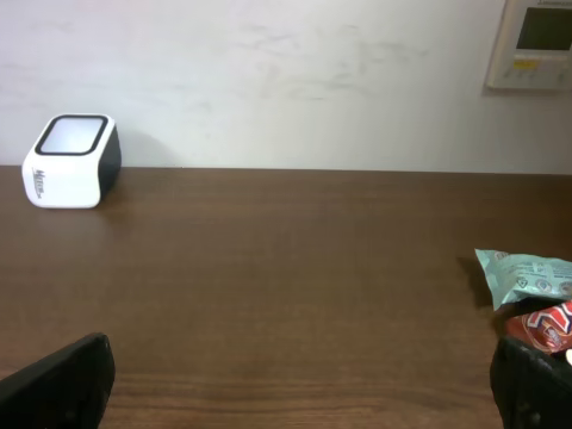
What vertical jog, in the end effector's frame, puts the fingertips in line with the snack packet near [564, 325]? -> It's 12.7 centimeters down in the gripper's frame.
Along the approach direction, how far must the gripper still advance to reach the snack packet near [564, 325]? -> Around 15.9 centimeters forward.
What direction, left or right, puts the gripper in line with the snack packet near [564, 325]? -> I'm going with right.
